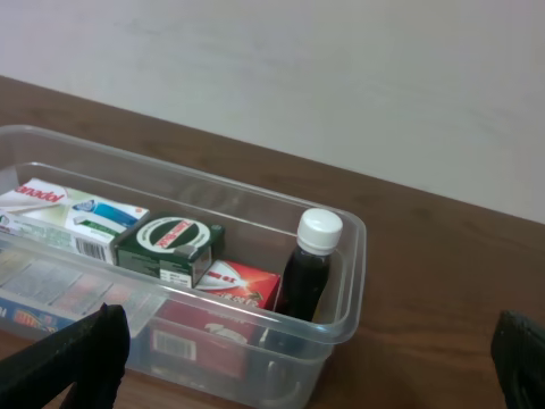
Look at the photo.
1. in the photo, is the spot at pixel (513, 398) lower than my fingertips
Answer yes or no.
Yes
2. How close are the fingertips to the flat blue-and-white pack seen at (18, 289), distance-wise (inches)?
10.4
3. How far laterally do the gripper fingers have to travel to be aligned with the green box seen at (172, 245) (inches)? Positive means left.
+4.2
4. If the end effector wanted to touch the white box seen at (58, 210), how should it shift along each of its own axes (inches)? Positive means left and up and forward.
+8.0, -2.2, +7.5
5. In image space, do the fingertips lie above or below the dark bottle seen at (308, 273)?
Below
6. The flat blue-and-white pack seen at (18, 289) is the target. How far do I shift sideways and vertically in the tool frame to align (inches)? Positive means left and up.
+8.1, -3.6
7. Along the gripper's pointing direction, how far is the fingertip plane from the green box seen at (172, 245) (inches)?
6.7
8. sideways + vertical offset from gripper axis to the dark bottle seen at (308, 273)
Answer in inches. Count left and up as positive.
+0.1, -3.2
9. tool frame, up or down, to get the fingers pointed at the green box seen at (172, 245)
down
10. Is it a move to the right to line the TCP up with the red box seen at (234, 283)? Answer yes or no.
No
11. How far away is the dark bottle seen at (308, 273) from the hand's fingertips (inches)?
6.5
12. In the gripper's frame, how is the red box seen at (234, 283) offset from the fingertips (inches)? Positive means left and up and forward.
+2.4, -4.2, +6.5
